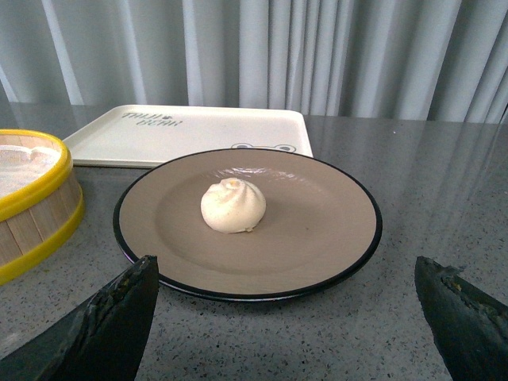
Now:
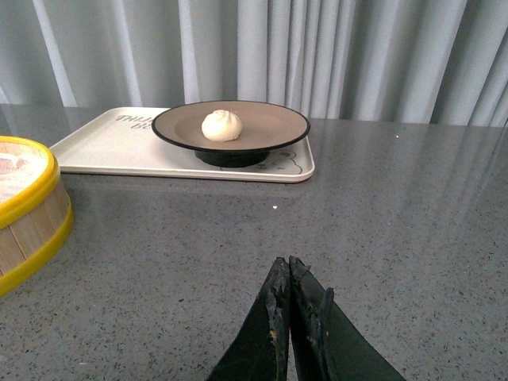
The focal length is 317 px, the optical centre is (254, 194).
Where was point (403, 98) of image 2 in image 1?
[401, 95]
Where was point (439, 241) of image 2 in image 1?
[431, 227]
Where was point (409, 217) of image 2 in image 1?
[404, 206]
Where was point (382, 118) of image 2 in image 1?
[380, 114]
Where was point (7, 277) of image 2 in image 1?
[26, 256]
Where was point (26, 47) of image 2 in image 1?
[35, 47]
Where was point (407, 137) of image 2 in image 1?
[404, 133]
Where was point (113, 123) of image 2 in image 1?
[119, 120]
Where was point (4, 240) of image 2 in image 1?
[24, 222]
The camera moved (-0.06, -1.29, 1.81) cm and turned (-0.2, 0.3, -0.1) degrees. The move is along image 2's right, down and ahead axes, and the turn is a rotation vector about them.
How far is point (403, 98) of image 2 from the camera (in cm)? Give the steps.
Match in image 1: (401, 95)
Lens distortion: small
With the camera's turn undone = (401, 95) rotated by (0.2, -0.3, 0.1) degrees = (399, 94)
Disparity in x = 399 - 403 = -4 px, too small to triangulate
Estimated depth ~ 65.2 cm
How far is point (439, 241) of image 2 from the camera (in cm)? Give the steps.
Match in image 1: (431, 227)
Lens distortion: small
With the camera's turn undone = (431, 227) rotated by (0.2, -0.3, 0.1) degrees = (429, 226)
Disparity in y = 226 - 241 = -15 px
Pixels from centre = 226 - 194 = 32 px
Depth = (focal length * move down - pixels from centre * move ahead) / disparity = (317 * (-1.29) - 32 * 1.81) / (-15) = (-408.93 - 57.92) / (-15) = -466.85 / (-15) = 31.1 cm
